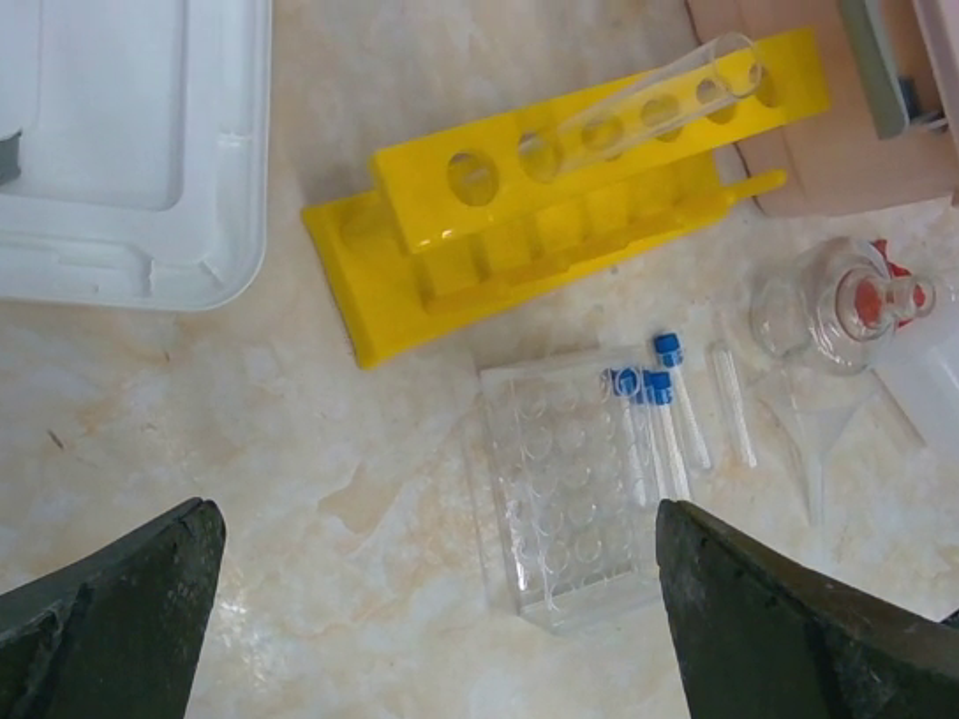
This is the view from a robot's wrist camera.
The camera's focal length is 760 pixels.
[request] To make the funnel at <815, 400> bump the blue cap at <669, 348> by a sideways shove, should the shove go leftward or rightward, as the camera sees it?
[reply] leftward
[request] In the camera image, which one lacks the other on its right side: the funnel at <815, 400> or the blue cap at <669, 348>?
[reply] the funnel
